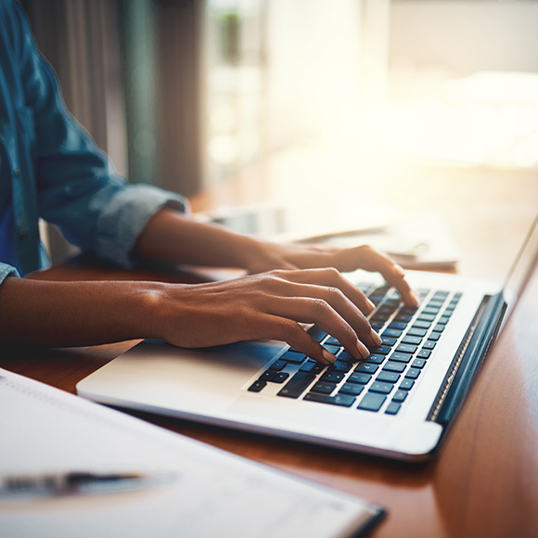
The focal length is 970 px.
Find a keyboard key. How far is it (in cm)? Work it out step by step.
Pixel: (297, 385)
Edge pixels: (278, 395), (313, 375)
Size in the image = √((313 - 278)² + (395 - 375)²) = 40 px
Physical size ≈ 3.1 cm
Depth = focal length × physical size / size in the image = 970 × 3.1 / 40 = 75.2 cm
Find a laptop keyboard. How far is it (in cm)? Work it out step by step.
Pixel: (382, 361)
Edge pixels: (250, 390), (460, 296)
Size in the image = √((460 - 250)² + (390 - 296)²) = 230 px
Physical size ≈ 18.8 cm
Depth = focal length × physical size / size in the image = 970 × 18.8 / 230 = 79.3 cm
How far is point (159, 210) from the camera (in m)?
1.131
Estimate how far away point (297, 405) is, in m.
0.732
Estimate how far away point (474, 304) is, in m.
0.934
